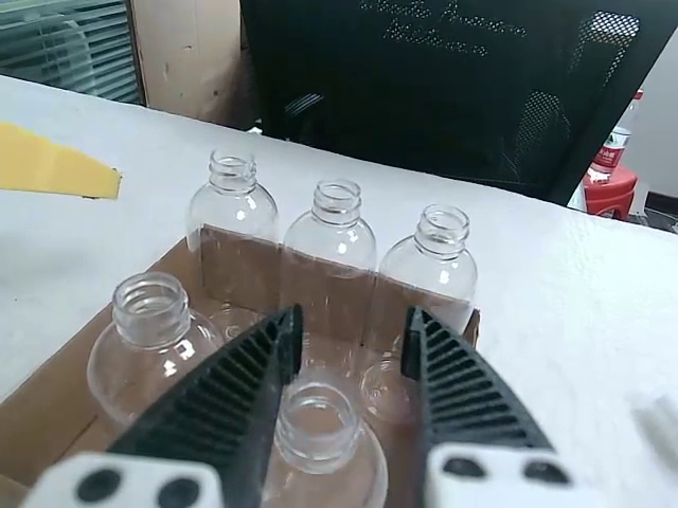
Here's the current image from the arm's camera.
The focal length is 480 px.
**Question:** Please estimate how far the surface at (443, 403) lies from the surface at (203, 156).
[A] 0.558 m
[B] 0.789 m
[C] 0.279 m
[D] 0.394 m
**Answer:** [D] 0.394 m

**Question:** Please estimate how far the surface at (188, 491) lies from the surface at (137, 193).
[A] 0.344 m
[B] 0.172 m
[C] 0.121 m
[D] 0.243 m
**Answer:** [A] 0.344 m

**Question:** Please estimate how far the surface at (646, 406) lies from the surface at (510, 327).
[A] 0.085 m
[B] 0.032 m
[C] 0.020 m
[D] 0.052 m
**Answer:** [A] 0.085 m

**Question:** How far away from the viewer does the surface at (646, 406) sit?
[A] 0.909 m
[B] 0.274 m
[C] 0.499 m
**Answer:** [B] 0.274 m

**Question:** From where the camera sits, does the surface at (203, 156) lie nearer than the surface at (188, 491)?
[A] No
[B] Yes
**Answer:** [A] No

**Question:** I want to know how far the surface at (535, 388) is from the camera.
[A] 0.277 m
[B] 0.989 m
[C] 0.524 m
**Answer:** [A] 0.277 m

